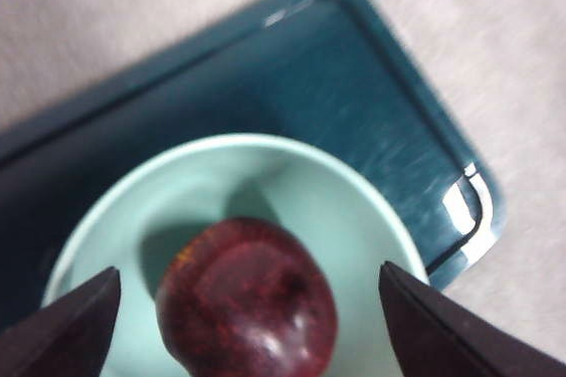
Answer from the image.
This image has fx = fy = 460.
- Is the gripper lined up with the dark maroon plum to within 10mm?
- Nope.
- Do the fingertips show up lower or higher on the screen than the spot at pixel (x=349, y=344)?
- Higher.
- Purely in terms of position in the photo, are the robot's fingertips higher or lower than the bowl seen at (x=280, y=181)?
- Lower.
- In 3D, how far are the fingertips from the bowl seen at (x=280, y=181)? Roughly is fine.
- 75mm.
